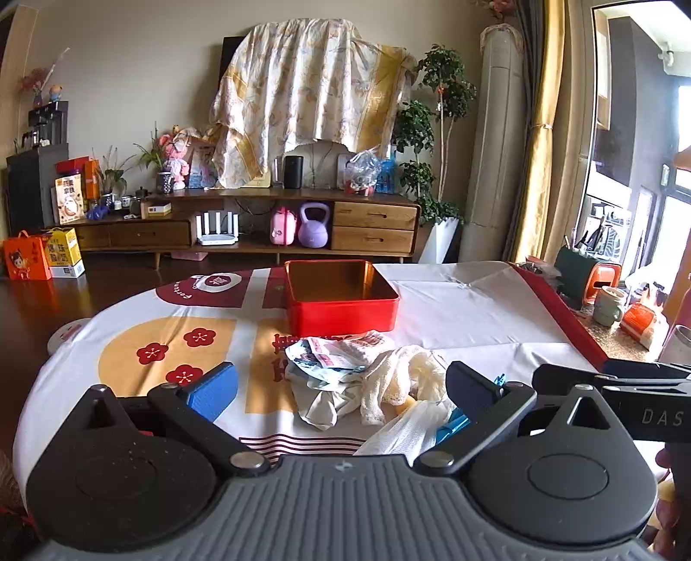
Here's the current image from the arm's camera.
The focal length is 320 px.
the surface at column 231, row 55 distance to camera - 4.9ft
the surface at column 153, row 286 distance to camera - 5.3ft
the surface at column 413, row 83 distance to camera - 5.6ft
the surface at column 249, row 200 distance to camera - 6.5ft
the surface at column 97, row 105 distance to camera - 4.9ft
